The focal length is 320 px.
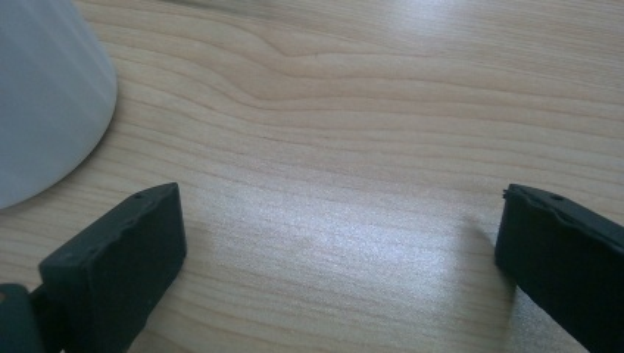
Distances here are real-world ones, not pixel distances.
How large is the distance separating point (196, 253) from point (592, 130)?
14.7 centimetres

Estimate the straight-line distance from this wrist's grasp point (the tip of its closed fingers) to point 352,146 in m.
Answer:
0.018

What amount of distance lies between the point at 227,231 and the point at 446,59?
0.111m

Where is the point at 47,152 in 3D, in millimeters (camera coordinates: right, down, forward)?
(-80, -7, 96)

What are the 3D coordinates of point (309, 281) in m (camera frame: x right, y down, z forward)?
(0.000, 0.031, 0.095)

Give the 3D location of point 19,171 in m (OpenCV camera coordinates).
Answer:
(-0.085, -0.001, 0.093)

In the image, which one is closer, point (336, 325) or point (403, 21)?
point (336, 325)

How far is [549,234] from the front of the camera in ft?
0.225

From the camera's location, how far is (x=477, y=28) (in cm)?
14.1

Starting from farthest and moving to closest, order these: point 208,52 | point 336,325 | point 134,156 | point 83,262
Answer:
point 208,52
point 134,156
point 336,325
point 83,262

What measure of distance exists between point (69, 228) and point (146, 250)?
53mm

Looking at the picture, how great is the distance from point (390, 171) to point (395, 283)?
3.7 centimetres

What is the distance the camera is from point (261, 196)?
0.107m

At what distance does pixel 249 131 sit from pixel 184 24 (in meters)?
0.067

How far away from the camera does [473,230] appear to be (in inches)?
4.02

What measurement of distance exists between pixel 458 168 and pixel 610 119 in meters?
0.065

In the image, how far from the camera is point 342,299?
0.306 ft

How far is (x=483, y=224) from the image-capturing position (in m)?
0.103

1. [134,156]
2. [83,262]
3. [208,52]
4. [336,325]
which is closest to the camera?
[83,262]

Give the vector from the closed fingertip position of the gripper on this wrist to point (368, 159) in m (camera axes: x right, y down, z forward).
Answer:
(0.011, -0.012, 0.001)

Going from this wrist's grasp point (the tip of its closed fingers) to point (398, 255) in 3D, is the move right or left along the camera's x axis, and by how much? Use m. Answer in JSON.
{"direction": "right", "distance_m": 0.018}

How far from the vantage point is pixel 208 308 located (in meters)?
0.092

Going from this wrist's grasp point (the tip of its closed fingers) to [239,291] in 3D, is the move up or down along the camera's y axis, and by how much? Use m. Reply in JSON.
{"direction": "down", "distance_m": 0.028}

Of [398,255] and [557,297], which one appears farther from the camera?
[398,255]

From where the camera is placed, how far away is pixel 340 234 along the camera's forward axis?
0.333 feet

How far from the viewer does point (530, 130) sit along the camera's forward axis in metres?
0.119
